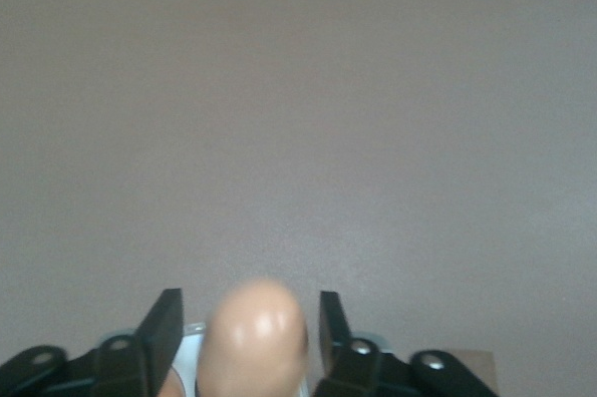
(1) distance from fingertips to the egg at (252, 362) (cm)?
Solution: I estimate 3.0cm.
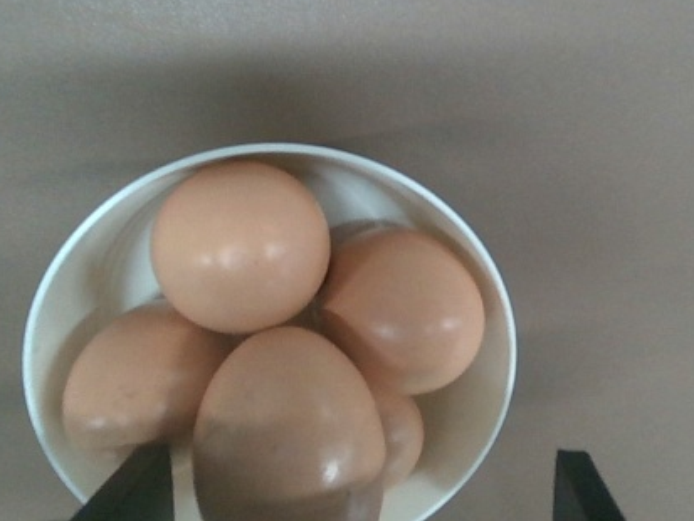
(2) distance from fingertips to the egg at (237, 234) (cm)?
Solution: I estimate 6.8cm.
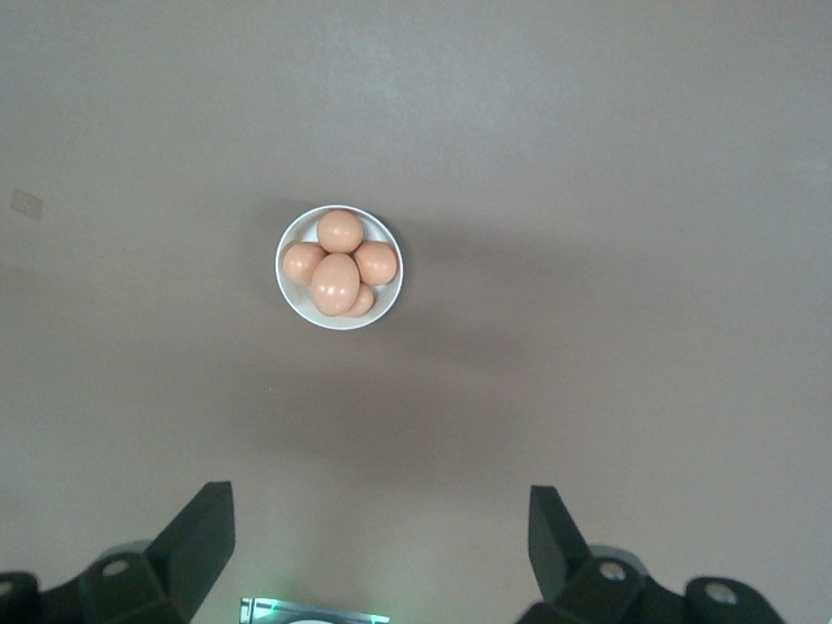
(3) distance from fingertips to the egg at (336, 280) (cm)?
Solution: I estimate 30.0cm.
